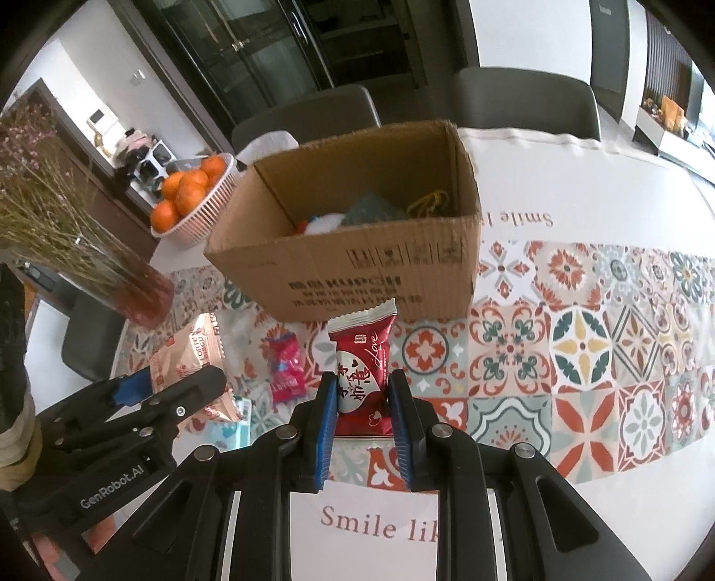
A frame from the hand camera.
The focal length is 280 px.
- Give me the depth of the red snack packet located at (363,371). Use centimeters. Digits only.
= 11.1
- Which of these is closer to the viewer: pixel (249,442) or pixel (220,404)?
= pixel (220,404)
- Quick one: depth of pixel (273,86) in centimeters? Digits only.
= 109.2
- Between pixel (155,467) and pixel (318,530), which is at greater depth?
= pixel (318,530)
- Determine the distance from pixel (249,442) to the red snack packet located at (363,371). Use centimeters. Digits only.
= 26.5
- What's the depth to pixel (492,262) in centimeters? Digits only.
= 30.7
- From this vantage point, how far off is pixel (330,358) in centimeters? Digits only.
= 31.4
